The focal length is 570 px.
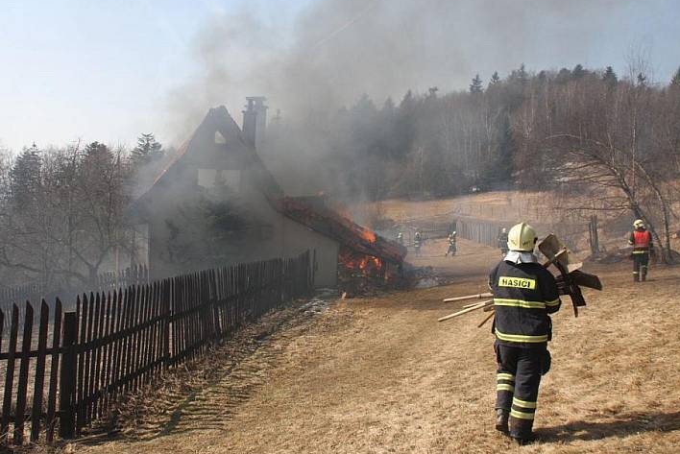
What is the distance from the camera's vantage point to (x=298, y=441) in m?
5.78

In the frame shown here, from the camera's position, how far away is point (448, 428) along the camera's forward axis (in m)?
5.44

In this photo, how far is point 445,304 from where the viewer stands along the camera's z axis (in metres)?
15.9

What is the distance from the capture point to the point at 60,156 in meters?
21.8

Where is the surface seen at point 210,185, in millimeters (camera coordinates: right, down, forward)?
(-5037, -1612, 22561)

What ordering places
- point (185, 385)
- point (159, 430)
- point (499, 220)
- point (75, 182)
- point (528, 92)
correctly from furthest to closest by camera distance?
point (528, 92)
point (499, 220)
point (75, 182)
point (185, 385)
point (159, 430)

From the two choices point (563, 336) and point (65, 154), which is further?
point (65, 154)

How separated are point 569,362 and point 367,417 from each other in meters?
2.86

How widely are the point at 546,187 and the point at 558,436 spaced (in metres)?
22.6

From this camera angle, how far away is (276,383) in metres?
8.45

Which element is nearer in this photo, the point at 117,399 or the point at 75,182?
the point at 117,399

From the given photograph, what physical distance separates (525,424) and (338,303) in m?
12.9

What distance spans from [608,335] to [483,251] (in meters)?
30.6

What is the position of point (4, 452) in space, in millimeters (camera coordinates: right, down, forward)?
(-3263, 2195, 5670)

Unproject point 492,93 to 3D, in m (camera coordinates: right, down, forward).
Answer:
(17.24, -15.11, 64.66)

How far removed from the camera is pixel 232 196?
21034mm

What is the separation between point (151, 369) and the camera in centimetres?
809

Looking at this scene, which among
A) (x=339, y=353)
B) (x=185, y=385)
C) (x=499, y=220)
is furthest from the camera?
(x=499, y=220)

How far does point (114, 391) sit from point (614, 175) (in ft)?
66.0

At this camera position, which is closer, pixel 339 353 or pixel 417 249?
pixel 339 353

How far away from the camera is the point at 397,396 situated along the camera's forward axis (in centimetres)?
710

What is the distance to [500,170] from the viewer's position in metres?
60.6

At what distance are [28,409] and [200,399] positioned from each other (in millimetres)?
2007
